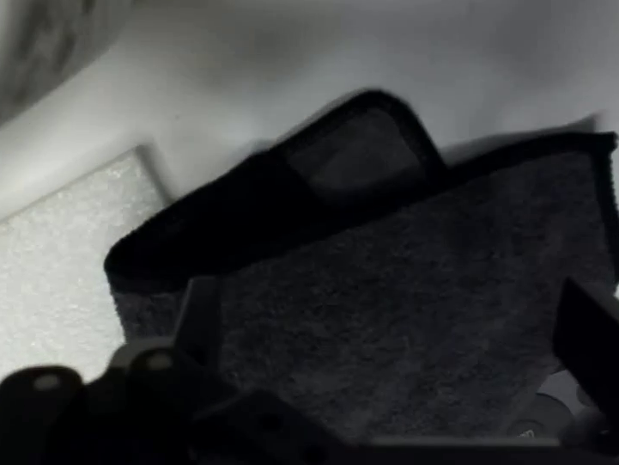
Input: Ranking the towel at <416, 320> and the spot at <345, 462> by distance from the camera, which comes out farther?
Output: The towel at <416, 320>, I'd say.
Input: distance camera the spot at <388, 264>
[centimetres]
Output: 20.6 centimetres or so.
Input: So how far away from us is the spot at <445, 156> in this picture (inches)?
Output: Maybe 8.7 inches.
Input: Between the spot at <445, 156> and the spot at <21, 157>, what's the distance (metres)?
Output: Somewhere around 0.146 metres.
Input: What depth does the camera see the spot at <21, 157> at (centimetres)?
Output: It's about 21.1 centimetres away.
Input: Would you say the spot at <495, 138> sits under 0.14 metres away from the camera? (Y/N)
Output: N.
